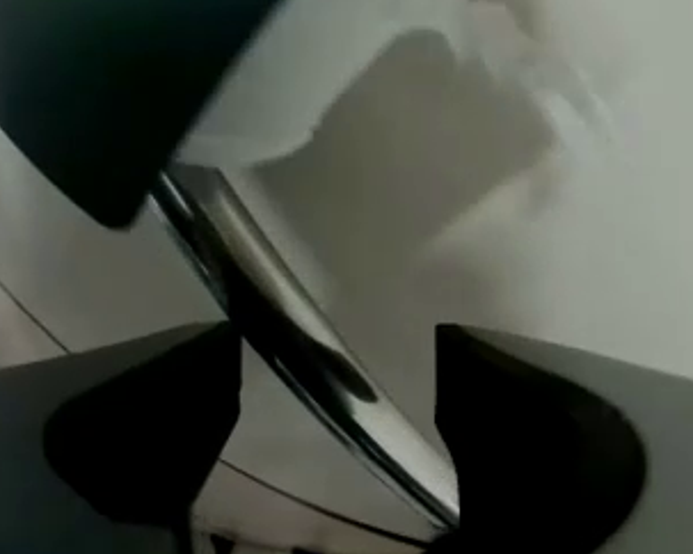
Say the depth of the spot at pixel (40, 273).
Roughly 12.1 in from the viewpoint.
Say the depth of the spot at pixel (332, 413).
Roughly 4.1 in from the viewpoint.
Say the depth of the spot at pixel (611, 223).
Roughly 6.8 in from the viewpoint.
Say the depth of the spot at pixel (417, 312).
Roughly 8.9 in from the viewpoint.
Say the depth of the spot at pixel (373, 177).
Roughly 6.9 in from the viewpoint.
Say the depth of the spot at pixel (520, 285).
Roughly 8.1 in from the viewpoint.
